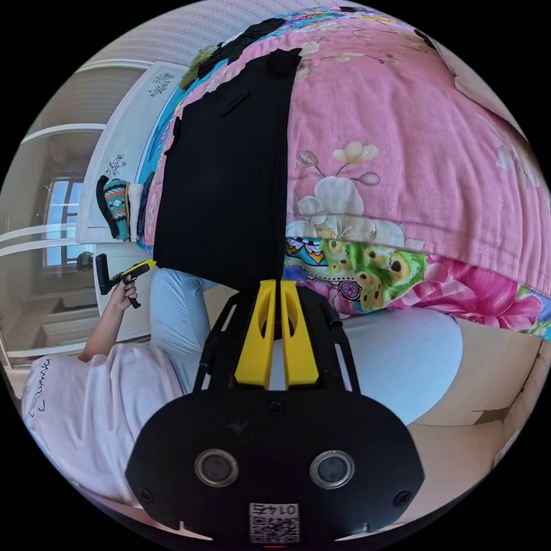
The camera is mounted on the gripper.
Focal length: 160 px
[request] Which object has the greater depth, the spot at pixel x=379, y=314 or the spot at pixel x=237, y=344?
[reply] That would be the spot at pixel x=379, y=314.
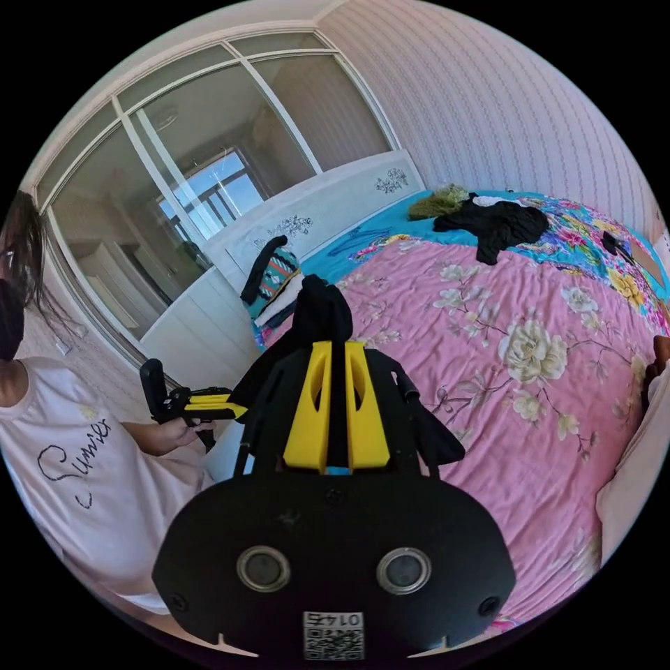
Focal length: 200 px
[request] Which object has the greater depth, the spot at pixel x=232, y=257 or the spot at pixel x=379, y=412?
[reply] That would be the spot at pixel x=232, y=257.
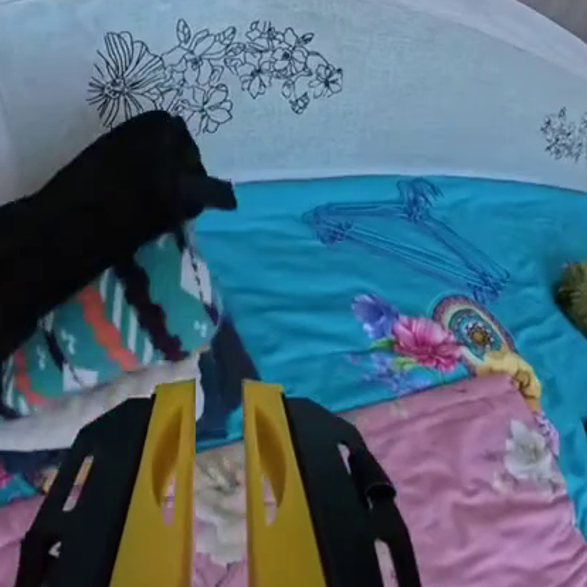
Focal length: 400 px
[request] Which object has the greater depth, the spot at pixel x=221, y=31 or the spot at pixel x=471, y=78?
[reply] That would be the spot at pixel x=471, y=78.
